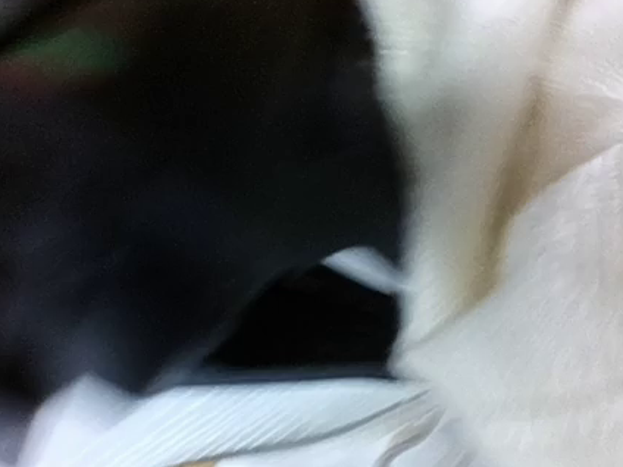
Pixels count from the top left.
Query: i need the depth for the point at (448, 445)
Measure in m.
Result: Roughly 0.130 m.
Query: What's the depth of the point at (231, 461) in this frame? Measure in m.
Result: Roughly 0.139 m.
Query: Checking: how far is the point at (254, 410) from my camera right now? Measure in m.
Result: Roughly 0.145 m.
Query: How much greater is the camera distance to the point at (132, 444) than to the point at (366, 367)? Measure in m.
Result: Roughly 0.050 m.
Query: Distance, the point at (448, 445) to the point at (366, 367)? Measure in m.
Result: Roughly 0.054 m.
